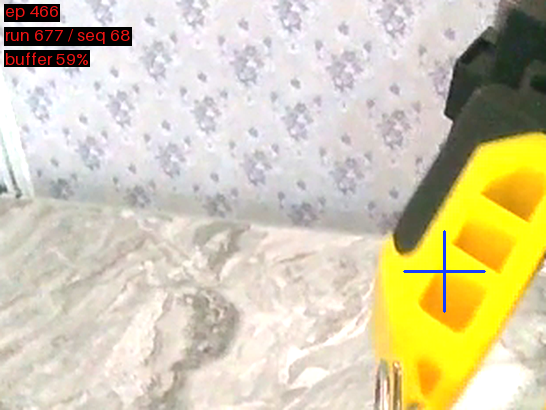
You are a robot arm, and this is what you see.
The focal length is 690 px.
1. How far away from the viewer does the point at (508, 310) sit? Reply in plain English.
The depth is 12.0 centimetres.
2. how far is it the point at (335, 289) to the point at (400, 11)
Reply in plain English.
They're about 29.8 centimetres apart.
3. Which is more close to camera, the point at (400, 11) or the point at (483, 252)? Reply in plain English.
The point at (483, 252), by the look of it.
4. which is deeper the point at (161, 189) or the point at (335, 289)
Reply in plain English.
The point at (161, 189), I'd say.
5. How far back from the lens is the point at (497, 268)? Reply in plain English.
The camera is 12.6 centimetres from the point at (497, 268).
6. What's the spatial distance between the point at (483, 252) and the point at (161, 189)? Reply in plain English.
My estimate is 83.0 centimetres.
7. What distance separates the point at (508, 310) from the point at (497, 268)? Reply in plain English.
That's roughly 0.9 centimetres.
